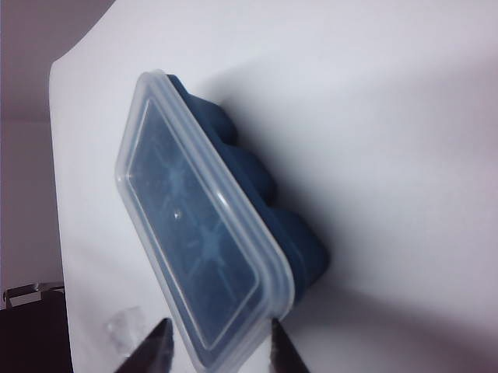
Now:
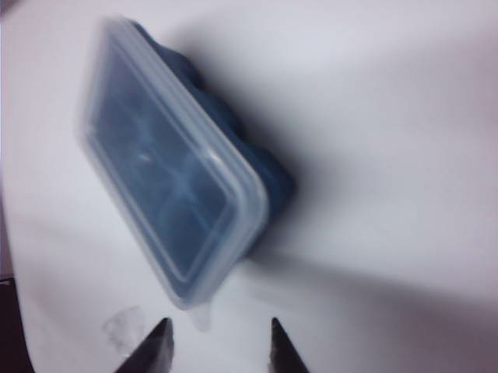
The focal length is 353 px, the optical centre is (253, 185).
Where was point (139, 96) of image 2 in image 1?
[172, 153]
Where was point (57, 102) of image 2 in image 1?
[106, 135]
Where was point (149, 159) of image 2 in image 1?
[180, 215]
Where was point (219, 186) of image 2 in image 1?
[246, 259]
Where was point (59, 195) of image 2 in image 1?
[104, 223]
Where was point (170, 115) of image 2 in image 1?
[200, 177]
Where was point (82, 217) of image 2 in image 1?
[123, 248]
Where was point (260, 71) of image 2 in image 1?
[296, 127]
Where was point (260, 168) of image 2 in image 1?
[290, 244]
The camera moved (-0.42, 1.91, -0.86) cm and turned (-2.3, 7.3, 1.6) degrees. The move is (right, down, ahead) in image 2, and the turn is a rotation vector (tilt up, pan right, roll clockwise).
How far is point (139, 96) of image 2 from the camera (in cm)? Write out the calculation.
Match in image 1: (172, 153)
Lens distortion: small
Without the rotation = (172, 153) rotated by (2.3, -7.3, -1.6) degrees = (121, 140)
Parallax in y = 140 - 96 = 44 px
Pixels from centre = 140 - 185 = -45 px
Depth = (focal length × move down - pixels from centre × move ahead) / parallax = (353 × 1.91 - (-45) × (-0.86)) / 44 = (674.23 - 38.7) / 44 = 635.53 / 44 = 14.4 cm
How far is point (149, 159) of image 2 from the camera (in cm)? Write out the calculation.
Match in image 1: (180, 215)
Lens distortion: small
Without the rotation = (180, 215) rotated by (2.3, -7.3, -1.6) degrees = (133, 204)
Parallax in y = 204 - 159 = 45 px
Pixels from centre = 204 - 185 = 19 px
Depth = (focal length × move down - pixels from centre × move ahead) / parallax = (353 × 1.91 - 19 × (-0.86)) / 45 = (674.23 - (-16.34)) / 45 = 690.57 / 45 = 15.3 cm
